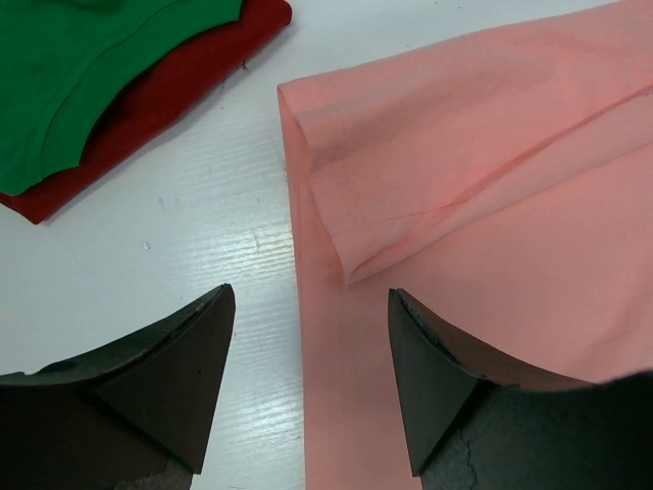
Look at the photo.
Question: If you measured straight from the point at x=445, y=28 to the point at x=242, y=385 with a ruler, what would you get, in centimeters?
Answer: approx 27.4 centimeters

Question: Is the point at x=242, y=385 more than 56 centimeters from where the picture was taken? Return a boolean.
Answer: False

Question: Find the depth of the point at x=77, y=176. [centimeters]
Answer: It's roughly 24.7 centimeters from the lens.

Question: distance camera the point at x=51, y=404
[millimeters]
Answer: It's roughly 52 millimeters from the lens.

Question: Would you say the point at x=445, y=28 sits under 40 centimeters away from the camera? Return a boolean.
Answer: True

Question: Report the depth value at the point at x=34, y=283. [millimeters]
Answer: Roughly 264 millimeters.

